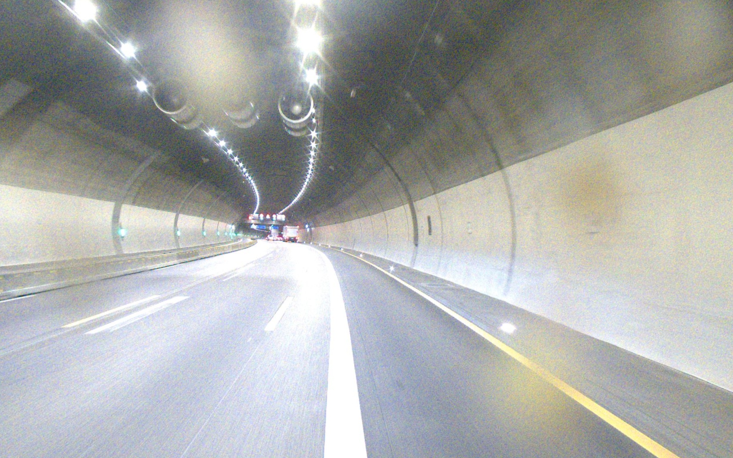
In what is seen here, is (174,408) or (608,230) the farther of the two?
(608,230)

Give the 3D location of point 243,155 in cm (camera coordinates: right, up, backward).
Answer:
(-1056, 600, -5974)

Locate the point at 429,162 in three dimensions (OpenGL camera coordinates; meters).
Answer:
(2.26, 2.25, -25.08)

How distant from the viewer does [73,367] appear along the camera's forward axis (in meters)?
7.89

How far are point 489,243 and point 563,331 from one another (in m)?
8.47

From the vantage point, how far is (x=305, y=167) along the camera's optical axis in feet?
224

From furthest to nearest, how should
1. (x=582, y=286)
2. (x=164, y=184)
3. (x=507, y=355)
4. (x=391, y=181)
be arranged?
(x=164, y=184) → (x=391, y=181) → (x=582, y=286) → (x=507, y=355)

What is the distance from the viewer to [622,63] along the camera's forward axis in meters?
9.13

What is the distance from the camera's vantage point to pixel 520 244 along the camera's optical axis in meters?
16.1

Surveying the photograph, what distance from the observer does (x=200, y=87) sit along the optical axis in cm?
3004

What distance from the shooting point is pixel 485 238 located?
773 inches

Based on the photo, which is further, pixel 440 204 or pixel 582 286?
pixel 440 204

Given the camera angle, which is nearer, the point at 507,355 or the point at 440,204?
the point at 507,355

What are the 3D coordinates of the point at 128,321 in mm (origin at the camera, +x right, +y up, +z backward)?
(-4162, -1546, -12167)

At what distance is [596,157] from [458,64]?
498cm

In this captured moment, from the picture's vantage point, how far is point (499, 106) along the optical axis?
47.7 ft

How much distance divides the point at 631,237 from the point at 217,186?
2592 inches

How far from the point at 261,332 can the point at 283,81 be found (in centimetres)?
2078

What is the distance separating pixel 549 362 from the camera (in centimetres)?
838

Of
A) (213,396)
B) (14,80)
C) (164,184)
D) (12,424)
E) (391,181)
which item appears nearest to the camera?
(12,424)

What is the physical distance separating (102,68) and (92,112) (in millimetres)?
4154

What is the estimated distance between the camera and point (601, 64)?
9623 millimetres

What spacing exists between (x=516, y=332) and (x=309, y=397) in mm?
4986
